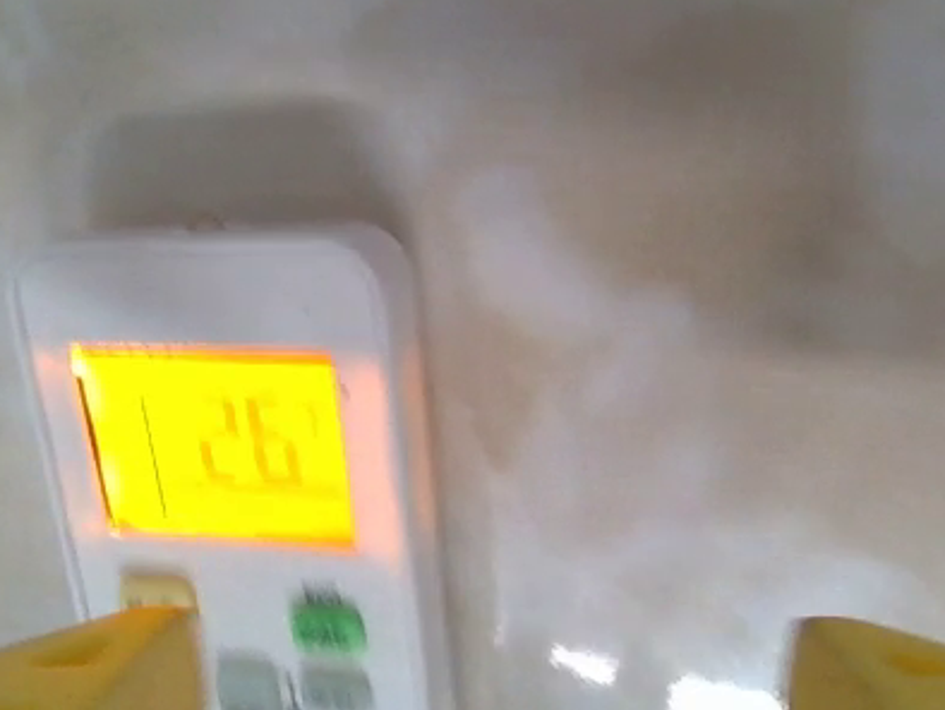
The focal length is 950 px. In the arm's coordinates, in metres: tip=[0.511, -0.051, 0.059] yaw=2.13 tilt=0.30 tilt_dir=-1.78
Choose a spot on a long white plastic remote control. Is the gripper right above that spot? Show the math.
Long white plastic remote control: pixel (229, 380)
Going straight down, the gripper lands at: (555, 497)
Error right in the picture: about -0.040 m
Error up in the picture: about 0.018 m
Picture right, in the arm's axes = (cos(yaw), sin(yaw)) = (cos(2.13), sin(2.13)) = (-0.531, 0.848)
Picture up, in the arm's axes = (-sin(yaw), cos(yaw)) = (-0.848, -0.531)
Move = error right * picture right + error up * picture up = -0.040 * (-0.531, 0.848) + 0.018 * (-0.848, -0.531) = (0.006, -0.043) m
Goal = tip + move = (0.511, -0.051) + (0.006, -0.043) = (0.517, -0.094) m
Length of the move = sqrt(0.006^2 + (-0.043)^2) = 0.043 m
Lined up (within 0.02 m)? 0.043 >= 0.02, so no
